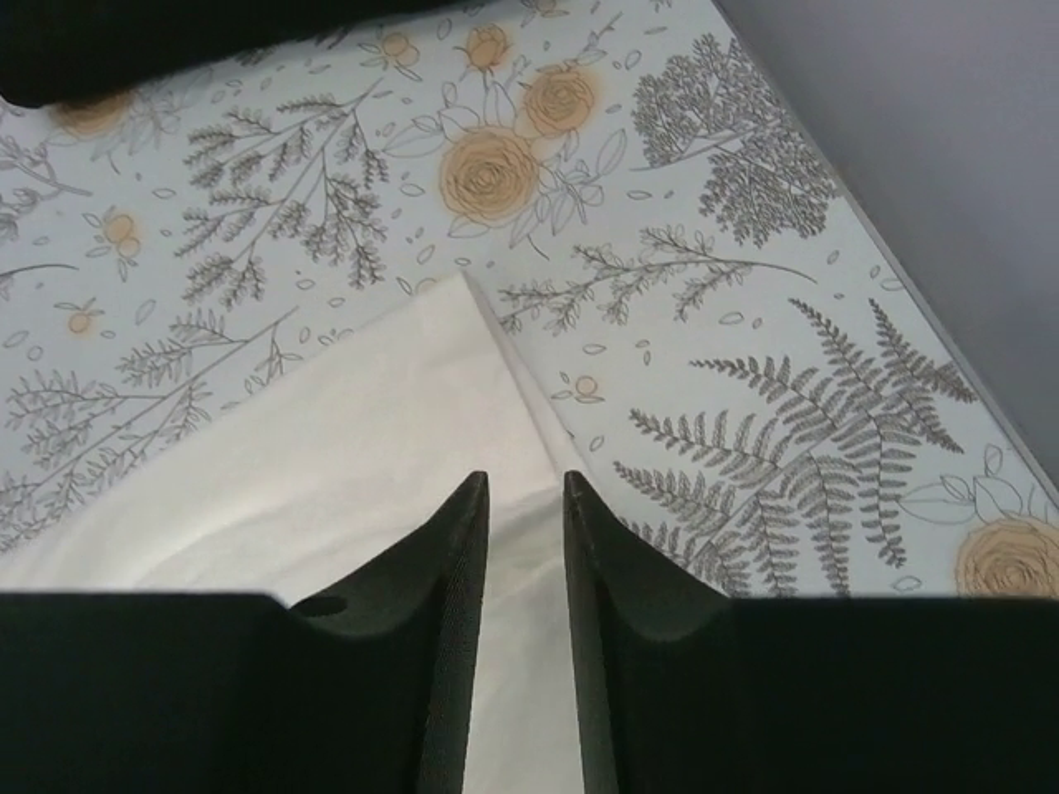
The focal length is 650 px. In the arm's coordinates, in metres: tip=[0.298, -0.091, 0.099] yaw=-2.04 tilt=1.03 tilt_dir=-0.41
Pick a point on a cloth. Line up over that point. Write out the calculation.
Cloth: pixel (277, 500)
Going straight down, the gripper lands at: (554, 495)
Error right in the image ≈ -0.106 m
Error up in the image ≈ -0.002 m
Image right, in the arm's axes = (cos(yaw), sin(yaw)) = (cos(-2.04), sin(-2.04)) = (-0.452, -0.892)
Image up, in the arm's axes = (-sin(yaw), cos(yaw)) = (0.892, -0.452)
Move = error right × image right + error up × image up = -0.106 × (-0.452, -0.892) + (-0.002) × (0.892, -0.452) = (0.046, 0.095) m
Target = tip + move = (0.298, -0.091) + (0.046, 0.095) = (0.344, 0.004) m
Distance to move = √(0.046² + 0.095²) = 0.106 m
Lined up already (within 0.02 m)? 0.106 ≥ 0.02, so no
